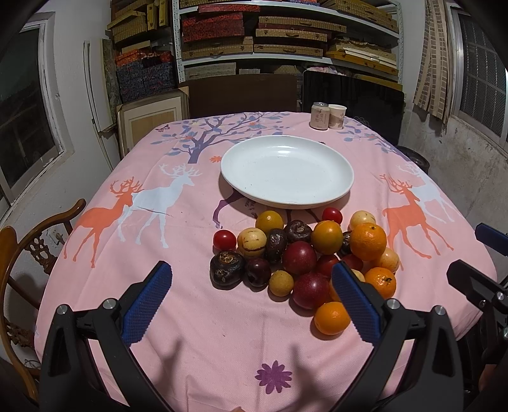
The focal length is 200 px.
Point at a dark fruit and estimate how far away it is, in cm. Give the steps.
Location: (298, 258)
Edge pixels: (282, 263), (315, 252)
Apparent size = √((315 − 282)² + (263 − 252)²) = 35 px
Real size ≈ 3.8 cm
Depth = focal length × real size ÷ apparent size = 200 × 3.8 ÷ 35 = 21.7 cm
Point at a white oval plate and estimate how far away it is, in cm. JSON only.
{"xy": [284, 172], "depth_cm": 38.2}
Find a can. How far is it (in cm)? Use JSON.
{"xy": [320, 112], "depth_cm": 56.4}
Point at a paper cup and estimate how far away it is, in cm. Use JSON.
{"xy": [337, 112], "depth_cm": 56.9}
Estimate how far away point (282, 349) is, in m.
0.15
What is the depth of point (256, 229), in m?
0.23
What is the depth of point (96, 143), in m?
1.09
